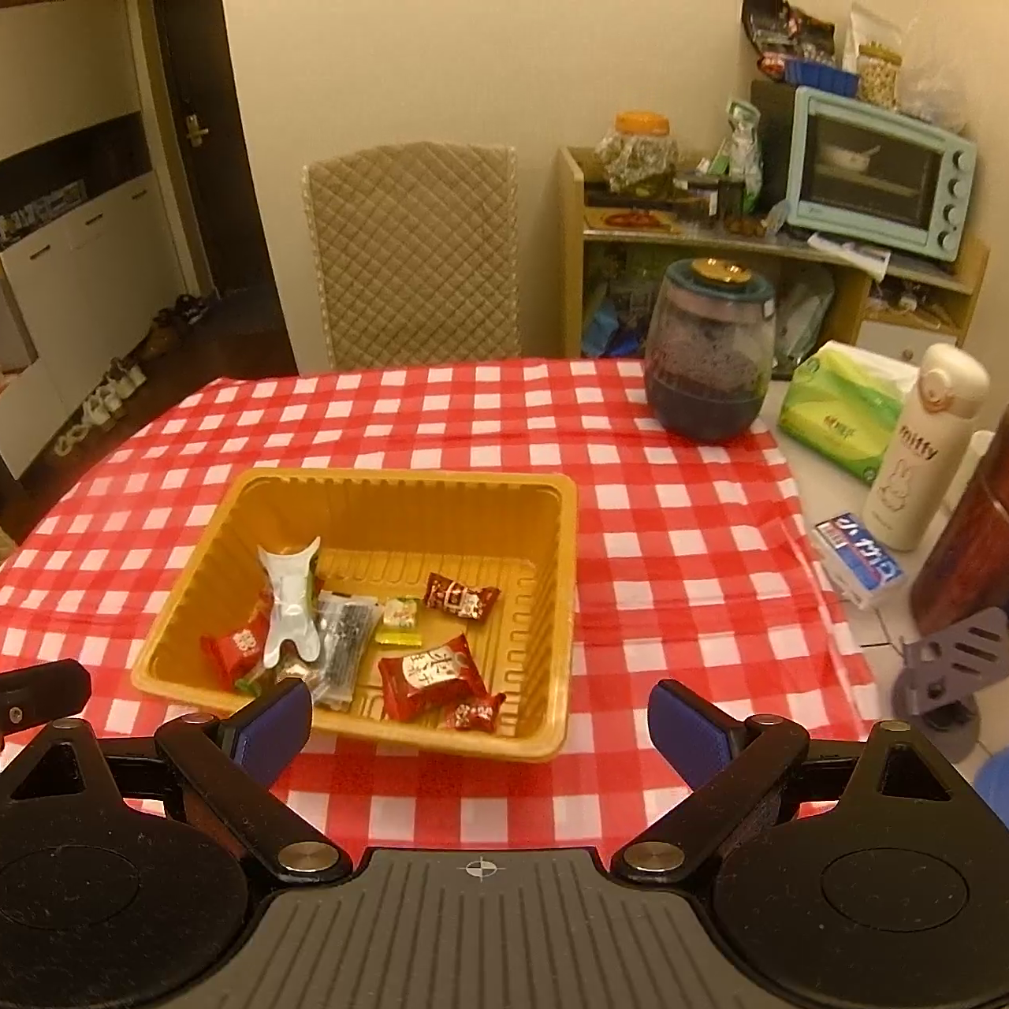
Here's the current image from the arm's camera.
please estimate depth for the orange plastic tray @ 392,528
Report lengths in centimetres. 45.6 centimetres
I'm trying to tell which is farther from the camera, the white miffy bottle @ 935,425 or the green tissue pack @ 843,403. the green tissue pack
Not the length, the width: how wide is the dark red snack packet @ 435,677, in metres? 0.036 metres
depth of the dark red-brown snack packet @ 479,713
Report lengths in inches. 13.8 inches
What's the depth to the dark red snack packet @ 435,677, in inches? 14.1 inches
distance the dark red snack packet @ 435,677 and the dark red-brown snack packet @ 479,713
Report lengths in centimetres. 3.5 centimetres
